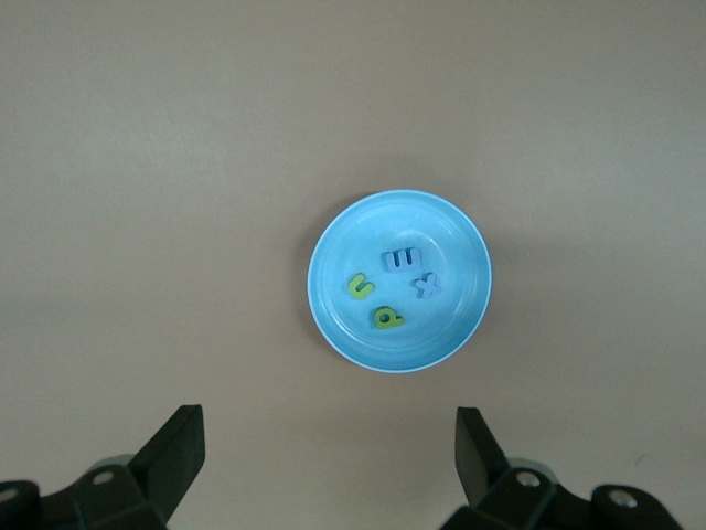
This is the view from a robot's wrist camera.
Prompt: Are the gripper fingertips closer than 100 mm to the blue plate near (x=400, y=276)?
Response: no

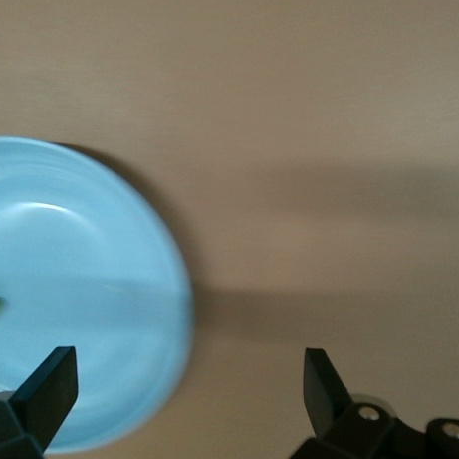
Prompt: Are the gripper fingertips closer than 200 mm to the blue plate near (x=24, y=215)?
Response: yes

